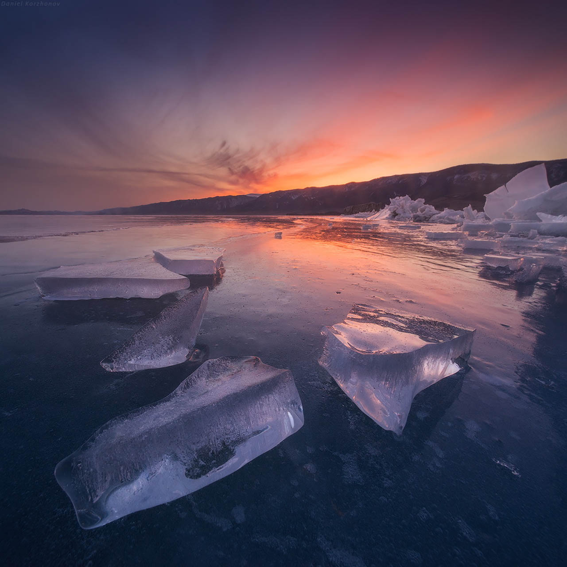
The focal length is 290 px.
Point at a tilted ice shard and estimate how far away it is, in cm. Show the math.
Position in the image: (182, 440)
Endpoints: (68, 496), (293, 382)
Size in the image = sqrt((293 - 68)**2 + (496 - 382)**2) = 252 px
Real size ~ 65.7 cm
Depth = focal length * real size / size in the image = 290 * 65.7 / 252 = 75.6 cm
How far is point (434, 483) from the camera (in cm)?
72.5
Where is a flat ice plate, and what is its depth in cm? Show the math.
Position in the image: (110, 280)
Endpoints: (35, 282), (186, 277)
Size in the image = sqrt((186 - 35)**2 + (282 - 277)**2) = 151 px
Real size ~ 89.0 cm
Depth = focal length * real size / size in the image = 290 * 89.0 / 151 = 170.9 cm
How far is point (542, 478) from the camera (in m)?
0.74
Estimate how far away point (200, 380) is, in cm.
92.1
